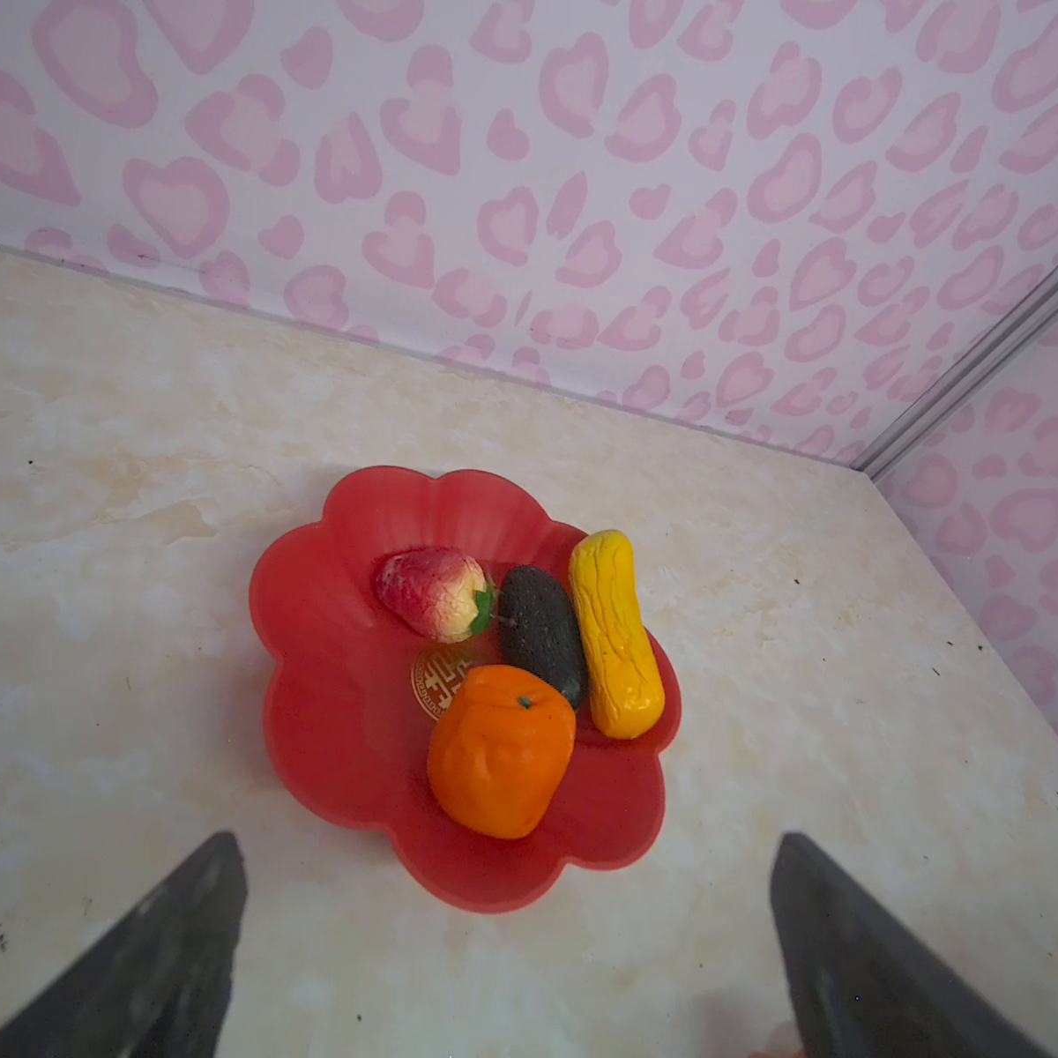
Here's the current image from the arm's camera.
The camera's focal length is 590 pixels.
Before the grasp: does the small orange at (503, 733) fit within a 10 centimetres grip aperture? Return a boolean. True
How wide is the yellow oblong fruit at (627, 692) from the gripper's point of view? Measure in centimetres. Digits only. 3.9
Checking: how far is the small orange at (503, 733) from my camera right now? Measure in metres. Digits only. 0.278
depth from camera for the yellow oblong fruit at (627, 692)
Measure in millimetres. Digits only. 339
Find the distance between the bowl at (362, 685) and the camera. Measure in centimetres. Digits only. 33.8
